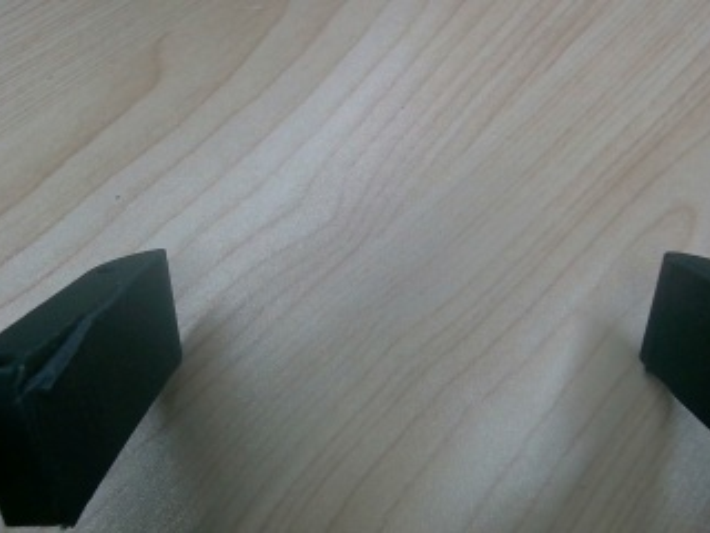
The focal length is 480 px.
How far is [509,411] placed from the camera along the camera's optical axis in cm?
12.4

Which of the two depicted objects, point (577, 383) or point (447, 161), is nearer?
point (577, 383)

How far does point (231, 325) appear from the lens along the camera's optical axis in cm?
13.3

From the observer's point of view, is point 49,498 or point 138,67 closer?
point 49,498

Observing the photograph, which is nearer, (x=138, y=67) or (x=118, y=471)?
(x=118, y=471)

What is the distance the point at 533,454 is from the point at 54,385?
4.23 inches

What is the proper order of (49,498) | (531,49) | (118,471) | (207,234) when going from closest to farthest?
(49,498) → (118,471) → (207,234) → (531,49)

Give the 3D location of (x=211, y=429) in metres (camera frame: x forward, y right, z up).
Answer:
(0.124, -0.036, -0.042)

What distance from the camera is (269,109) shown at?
15.6 centimetres

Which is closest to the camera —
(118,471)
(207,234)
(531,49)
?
(118,471)

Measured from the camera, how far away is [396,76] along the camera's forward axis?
0.160 m

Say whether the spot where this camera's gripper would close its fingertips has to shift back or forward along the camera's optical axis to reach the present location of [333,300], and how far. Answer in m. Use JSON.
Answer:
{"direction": "forward", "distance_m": 0.024}

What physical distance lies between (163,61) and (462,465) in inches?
6.11

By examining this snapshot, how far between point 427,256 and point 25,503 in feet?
0.342

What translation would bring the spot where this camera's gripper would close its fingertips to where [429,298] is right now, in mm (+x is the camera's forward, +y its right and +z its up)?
(24, 7, -7)

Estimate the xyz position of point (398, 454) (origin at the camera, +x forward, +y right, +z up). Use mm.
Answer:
(122, 11, -48)

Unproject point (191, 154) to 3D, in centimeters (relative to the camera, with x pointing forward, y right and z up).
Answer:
(15.0, -5.0, 3.5)

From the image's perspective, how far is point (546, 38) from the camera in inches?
6.50

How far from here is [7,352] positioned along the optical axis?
2.46 inches

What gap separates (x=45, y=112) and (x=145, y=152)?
3.7cm

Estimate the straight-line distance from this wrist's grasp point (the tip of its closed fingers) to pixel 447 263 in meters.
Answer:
0.030

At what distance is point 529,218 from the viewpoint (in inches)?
5.62

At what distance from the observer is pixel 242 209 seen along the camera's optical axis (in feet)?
0.473

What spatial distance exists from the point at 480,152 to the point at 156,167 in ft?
0.329

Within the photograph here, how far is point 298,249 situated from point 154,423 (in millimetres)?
59

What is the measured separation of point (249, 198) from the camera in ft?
0.477

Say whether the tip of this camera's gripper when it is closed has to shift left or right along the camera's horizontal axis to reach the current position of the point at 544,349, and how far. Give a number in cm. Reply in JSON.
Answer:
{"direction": "right", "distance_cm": 3.8}
